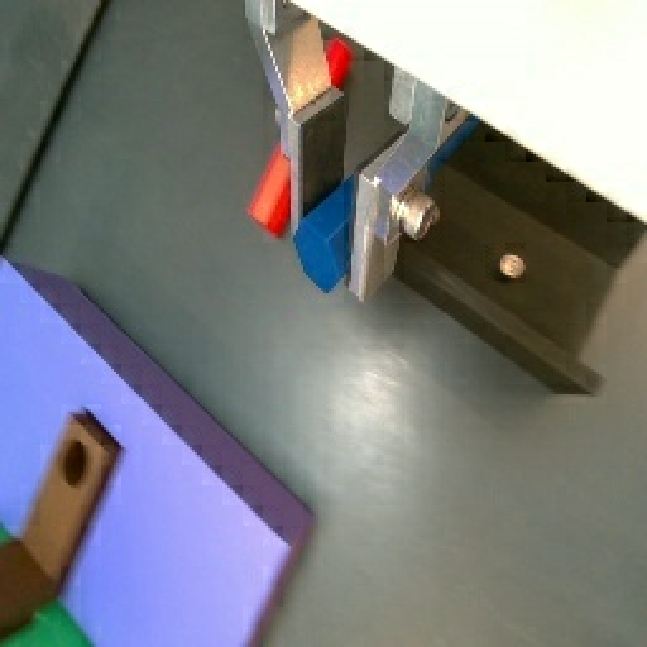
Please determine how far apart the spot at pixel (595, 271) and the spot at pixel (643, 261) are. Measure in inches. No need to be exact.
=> 1in
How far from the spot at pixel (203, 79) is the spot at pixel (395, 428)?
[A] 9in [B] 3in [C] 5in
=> A
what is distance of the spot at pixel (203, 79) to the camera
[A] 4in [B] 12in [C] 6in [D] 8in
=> B
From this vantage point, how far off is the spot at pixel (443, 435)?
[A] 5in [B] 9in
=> B
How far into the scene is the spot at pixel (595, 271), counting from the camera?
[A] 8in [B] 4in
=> A
